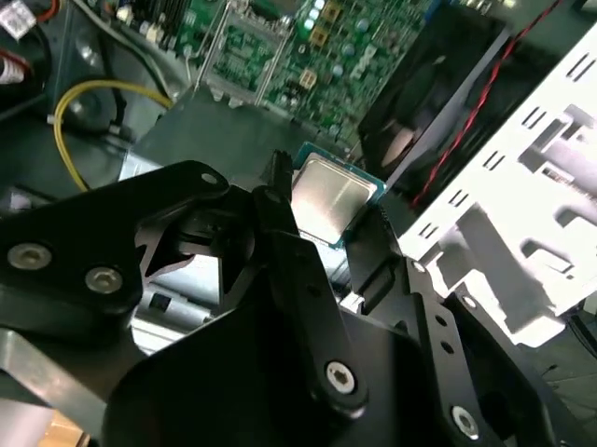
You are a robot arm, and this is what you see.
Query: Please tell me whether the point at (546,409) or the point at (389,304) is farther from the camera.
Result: The point at (389,304)
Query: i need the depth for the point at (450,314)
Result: ~9.8 centimetres
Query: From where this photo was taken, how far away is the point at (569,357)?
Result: ~190.2 centimetres
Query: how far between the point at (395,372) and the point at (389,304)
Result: ~3.5 centimetres
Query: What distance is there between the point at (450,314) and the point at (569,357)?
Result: ~237.0 centimetres
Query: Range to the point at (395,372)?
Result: ~7.8 centimetres
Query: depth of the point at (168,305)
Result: ~23.0 centimetres
